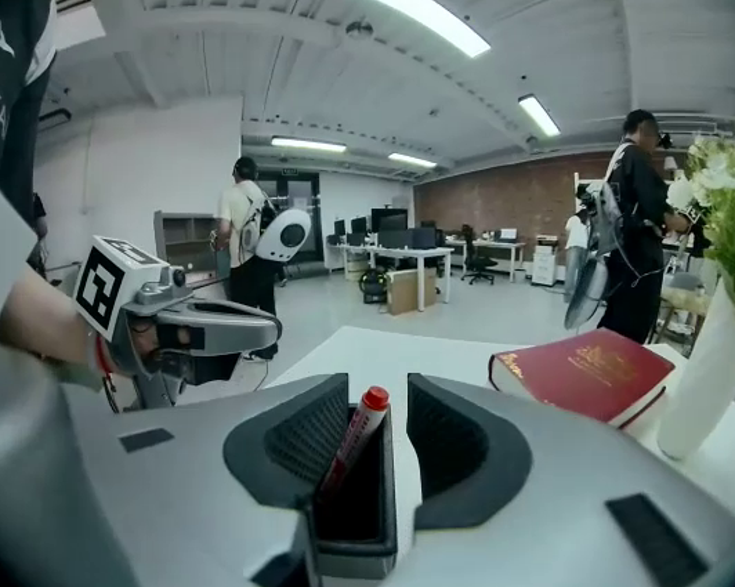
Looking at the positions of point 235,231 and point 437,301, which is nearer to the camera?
point 235,231

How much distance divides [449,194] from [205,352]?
5.866 metres

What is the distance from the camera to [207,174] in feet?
5.906

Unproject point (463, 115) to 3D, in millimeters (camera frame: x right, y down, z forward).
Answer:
(1497, -2768, 2397)

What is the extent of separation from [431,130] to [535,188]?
7.921 ft

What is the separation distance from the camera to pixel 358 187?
492.2cm

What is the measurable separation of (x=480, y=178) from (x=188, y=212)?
547.9 centimetres

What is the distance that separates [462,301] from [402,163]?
369.8 centimetres

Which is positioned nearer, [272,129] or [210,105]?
[210,105]

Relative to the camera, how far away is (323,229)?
5066 mm

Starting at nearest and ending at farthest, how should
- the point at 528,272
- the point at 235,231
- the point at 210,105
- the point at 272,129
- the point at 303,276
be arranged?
the point at 235,231 → the point at 210,105 → the point at 272,129 → the point at 528,272 → the point at 303,276

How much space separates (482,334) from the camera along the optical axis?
1.917 meters

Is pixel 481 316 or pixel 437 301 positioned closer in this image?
pixel 481 316

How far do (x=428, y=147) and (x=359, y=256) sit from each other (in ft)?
9.283

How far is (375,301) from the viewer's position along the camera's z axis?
2.981m

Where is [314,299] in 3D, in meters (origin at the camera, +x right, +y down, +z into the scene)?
(-0.850, 0.095, 3.300)

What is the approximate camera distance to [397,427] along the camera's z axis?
0.242 metres

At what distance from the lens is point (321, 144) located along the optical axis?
8.860 ft

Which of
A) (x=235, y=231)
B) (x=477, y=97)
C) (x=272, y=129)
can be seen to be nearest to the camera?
(x=235, y=231)

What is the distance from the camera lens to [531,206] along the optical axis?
3341 millimetres

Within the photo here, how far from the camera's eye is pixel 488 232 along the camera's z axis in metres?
4.283

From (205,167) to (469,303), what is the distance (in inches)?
146.56

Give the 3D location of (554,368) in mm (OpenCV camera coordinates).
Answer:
(255, 110, 222)
